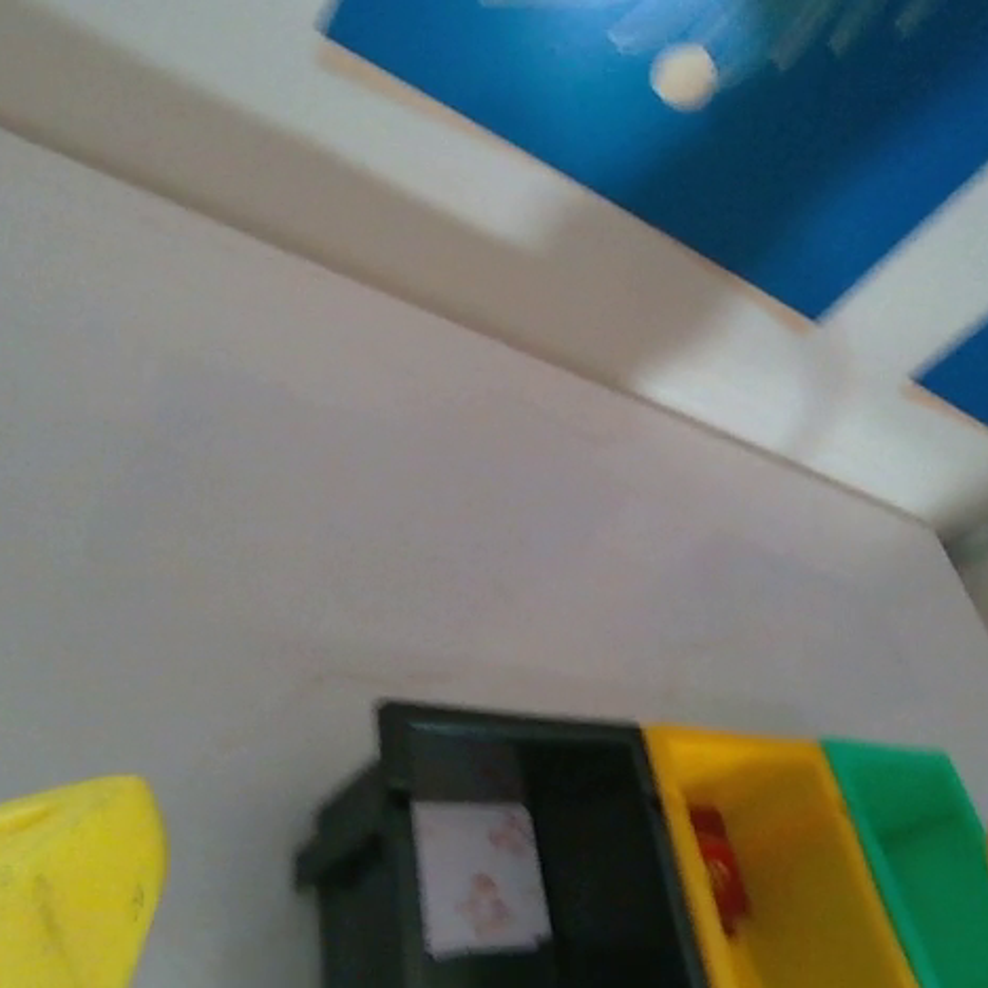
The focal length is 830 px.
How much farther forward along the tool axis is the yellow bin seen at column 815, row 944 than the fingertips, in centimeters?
About 18.6 cm.
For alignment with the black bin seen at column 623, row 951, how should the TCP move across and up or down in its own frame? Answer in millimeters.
In the tool frame, pointing the fingers straight at the black bin seen at column 623, row 951 calls for a shift of 21 mm to the right and 210 mm down.
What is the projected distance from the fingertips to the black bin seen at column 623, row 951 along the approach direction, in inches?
About 5.3 in.
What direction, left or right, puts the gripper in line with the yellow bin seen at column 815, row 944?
It's right for the yellow bin seen at column 815, row 944.
